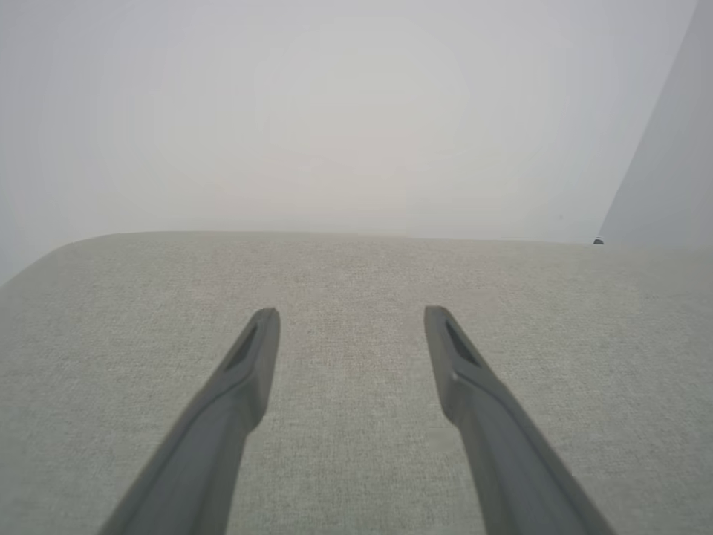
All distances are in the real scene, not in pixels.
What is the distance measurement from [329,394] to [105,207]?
0.59 meters

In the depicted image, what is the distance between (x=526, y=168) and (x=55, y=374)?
2.386ft

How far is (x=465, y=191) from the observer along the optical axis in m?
0.68

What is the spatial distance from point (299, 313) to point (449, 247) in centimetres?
20.3

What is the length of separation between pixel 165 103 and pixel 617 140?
0.79 meters

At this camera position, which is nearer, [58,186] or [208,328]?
[208,328]

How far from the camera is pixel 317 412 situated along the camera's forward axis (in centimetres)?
24.5

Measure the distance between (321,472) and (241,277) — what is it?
21.9 cm

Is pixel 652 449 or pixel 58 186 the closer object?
pixel 652 449

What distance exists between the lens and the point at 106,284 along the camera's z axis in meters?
0.37

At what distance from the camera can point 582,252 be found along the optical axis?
425mm

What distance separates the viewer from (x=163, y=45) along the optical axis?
50.2cm

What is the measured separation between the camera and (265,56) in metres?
0.53

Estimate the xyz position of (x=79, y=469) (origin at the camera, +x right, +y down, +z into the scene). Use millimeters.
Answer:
(-166, 122, 215)

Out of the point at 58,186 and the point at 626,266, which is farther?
the point at 58,186

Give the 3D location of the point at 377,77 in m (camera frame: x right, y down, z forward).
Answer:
(0.035, -0.300, 0.559)

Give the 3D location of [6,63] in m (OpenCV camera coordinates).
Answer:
(-0.493, -0.287, 0.477)

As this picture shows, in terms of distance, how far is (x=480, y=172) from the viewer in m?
0.66

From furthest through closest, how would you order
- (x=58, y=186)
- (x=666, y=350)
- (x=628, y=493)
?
(x=58, y=186) → (x=666, y=350) → (x=628, y=493)

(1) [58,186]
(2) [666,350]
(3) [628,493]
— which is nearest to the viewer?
(3) [628,493]

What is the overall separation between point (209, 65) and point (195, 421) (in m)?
0.59

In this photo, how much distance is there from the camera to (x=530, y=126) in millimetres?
624

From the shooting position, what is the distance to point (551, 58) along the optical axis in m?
0.56
